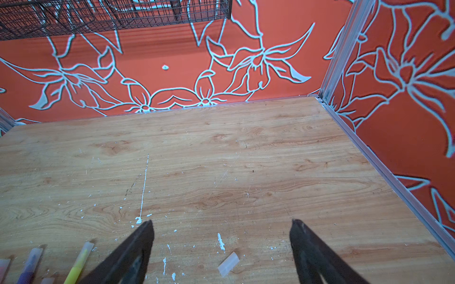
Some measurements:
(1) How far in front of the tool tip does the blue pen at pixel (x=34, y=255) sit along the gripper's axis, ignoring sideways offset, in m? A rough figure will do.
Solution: Close to 0.11 meters.
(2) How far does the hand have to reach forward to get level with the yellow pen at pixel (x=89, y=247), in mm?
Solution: 117 millimeters or so.
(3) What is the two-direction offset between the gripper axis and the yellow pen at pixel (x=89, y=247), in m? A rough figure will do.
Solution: Shift 0.25 meters left and 0.22 meters down.
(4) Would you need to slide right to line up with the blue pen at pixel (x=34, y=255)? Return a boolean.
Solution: False
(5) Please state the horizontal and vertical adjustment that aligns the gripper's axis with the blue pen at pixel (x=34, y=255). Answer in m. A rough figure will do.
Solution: It's 0.35 meters left and 0.23 meters down.
